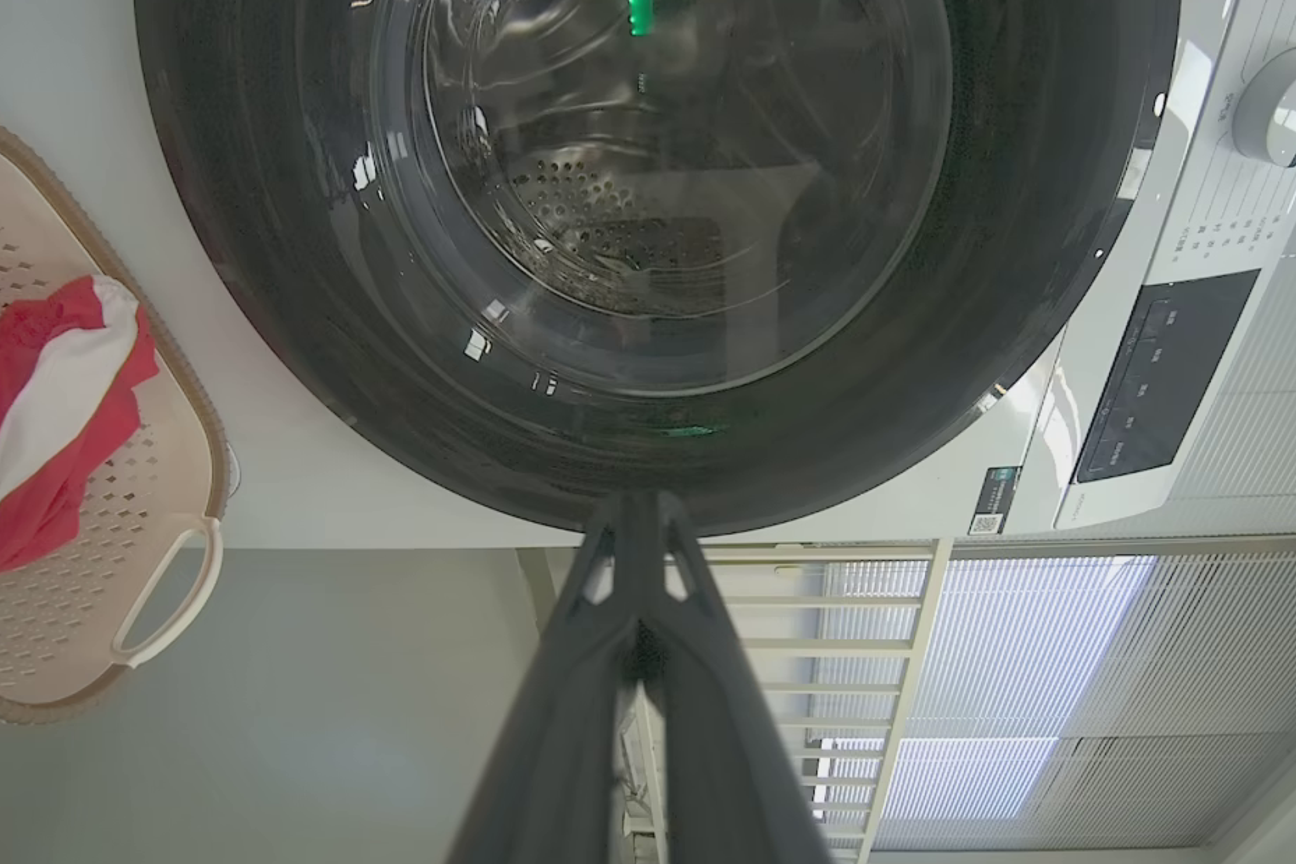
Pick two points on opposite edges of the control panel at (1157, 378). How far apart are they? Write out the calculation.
Real size ≈ 15.6 cm
Endpoints: (1113, 478), (1202, 278)
Size in the image = √((1202 - 1113)² + (478 - 278)²) = 219 px
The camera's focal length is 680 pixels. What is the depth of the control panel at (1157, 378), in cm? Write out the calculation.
Distance from the camera = focal length · real size / size in the image = 680 · 15.6 / 219 = 48.4 cm
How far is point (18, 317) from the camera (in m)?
0.381
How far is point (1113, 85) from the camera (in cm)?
30.0
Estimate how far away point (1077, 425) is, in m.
0.484
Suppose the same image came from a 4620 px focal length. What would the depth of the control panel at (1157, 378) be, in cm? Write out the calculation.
Distance from the camera = focal length · real size / size in the image = 4620 · 15.6 / 219 = 329.1 cm
